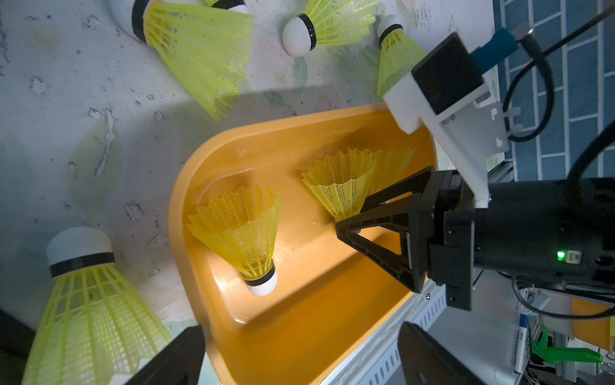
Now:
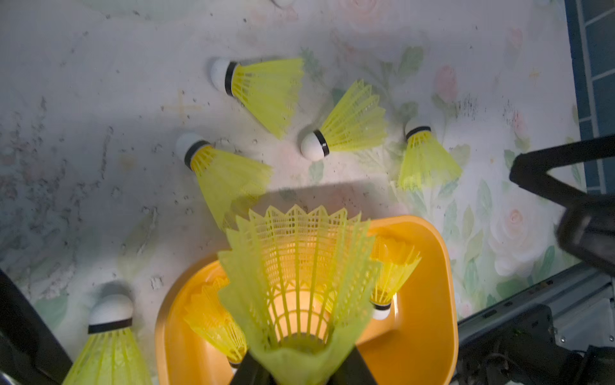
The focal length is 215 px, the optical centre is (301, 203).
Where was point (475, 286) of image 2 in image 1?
hidden
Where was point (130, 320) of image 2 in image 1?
[111, 255]
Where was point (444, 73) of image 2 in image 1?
out of view
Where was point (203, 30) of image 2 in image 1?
out of view
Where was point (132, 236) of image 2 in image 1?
[82, 151]
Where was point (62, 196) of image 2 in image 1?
out of view
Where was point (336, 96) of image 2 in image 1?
out of view
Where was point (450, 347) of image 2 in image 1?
hidden
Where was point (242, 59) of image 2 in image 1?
out of view
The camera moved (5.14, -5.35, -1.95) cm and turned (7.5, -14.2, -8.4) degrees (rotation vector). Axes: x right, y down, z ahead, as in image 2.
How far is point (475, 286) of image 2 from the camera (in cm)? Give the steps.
In image 1: hidden, so can't triangulate
Depth by eye: about 30.6 cm
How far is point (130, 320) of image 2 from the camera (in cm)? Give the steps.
In image 1: (111, 255)
Lens distortion: small, but non-square pixels can throw off triangulation
Depth by eye: about 16.9 cm
